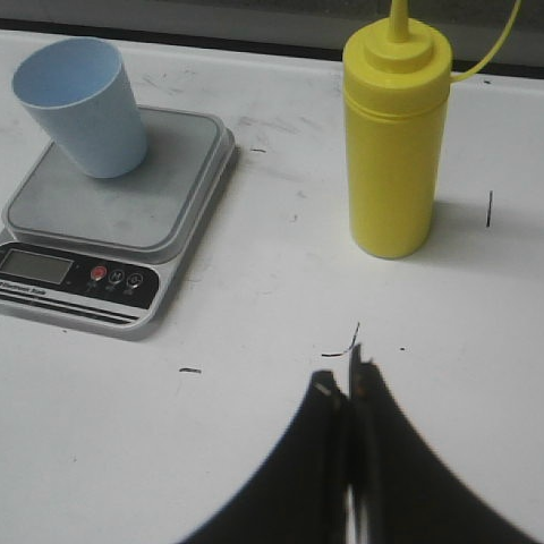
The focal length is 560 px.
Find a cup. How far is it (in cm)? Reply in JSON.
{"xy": [74, 87], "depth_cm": 41.8}
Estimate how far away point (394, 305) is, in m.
0.411
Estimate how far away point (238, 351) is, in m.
0.396
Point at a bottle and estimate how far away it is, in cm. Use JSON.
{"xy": [397, 59], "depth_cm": 29.3}
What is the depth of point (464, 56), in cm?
54.3
